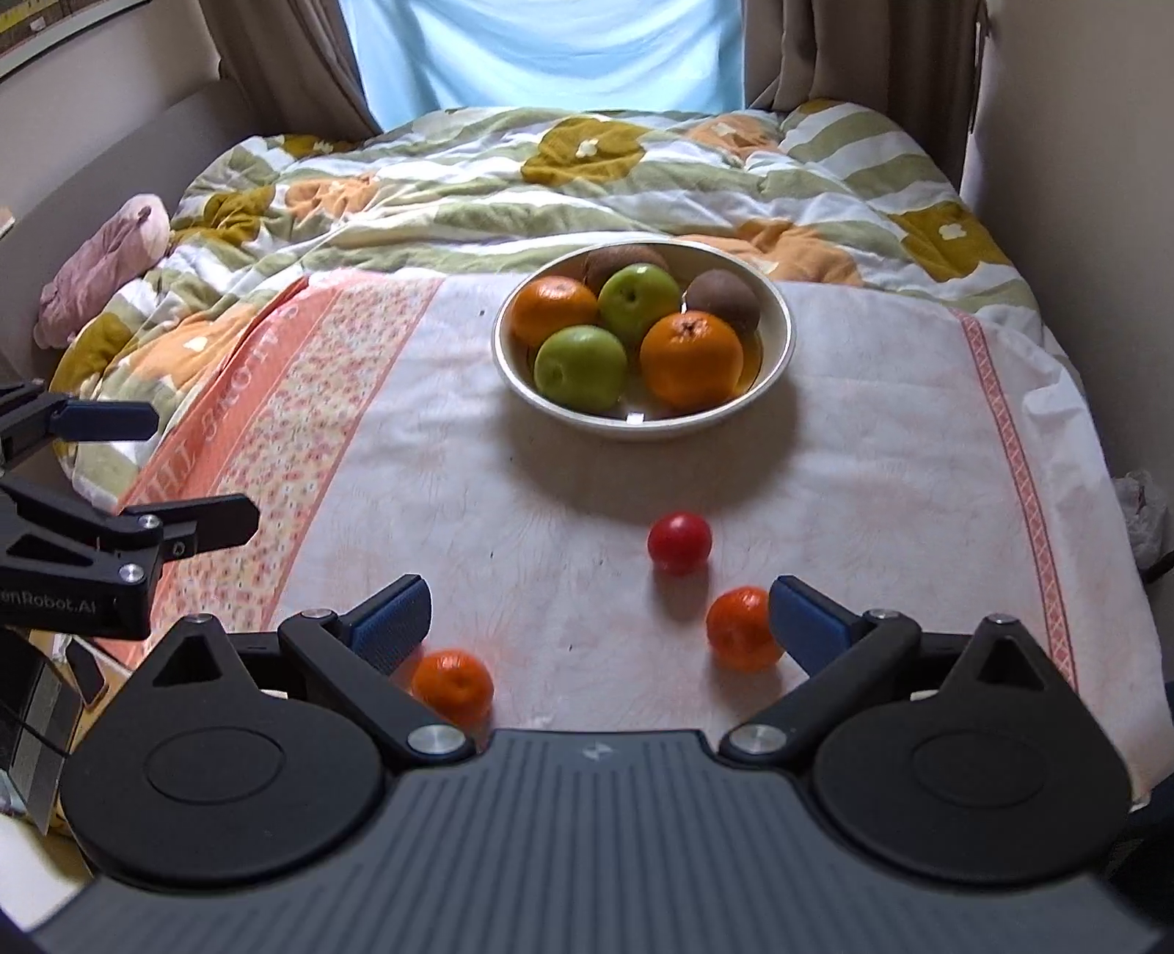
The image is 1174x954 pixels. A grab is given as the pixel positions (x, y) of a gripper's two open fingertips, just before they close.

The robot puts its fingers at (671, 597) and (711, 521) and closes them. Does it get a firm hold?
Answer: Yes

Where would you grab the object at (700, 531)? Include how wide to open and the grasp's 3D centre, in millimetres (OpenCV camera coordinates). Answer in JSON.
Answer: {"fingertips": [[628, 550], [729, 556]], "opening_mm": 53, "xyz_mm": [44, 51, 277]}

